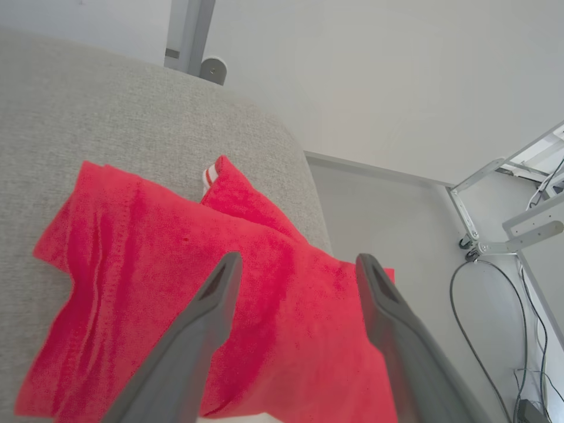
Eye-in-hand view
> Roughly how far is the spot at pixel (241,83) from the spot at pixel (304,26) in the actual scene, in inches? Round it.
Roughly 6 inches.
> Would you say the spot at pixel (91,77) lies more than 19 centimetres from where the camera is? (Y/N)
Y
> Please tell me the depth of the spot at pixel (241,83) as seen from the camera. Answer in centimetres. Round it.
I'd estimate 55 centimetres.
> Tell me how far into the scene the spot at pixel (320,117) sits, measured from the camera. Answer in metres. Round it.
0.67 metres.
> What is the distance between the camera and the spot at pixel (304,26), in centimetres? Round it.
The depth is 49 centimetres.
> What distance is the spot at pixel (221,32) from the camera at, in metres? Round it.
Looks like 0.47 metres.
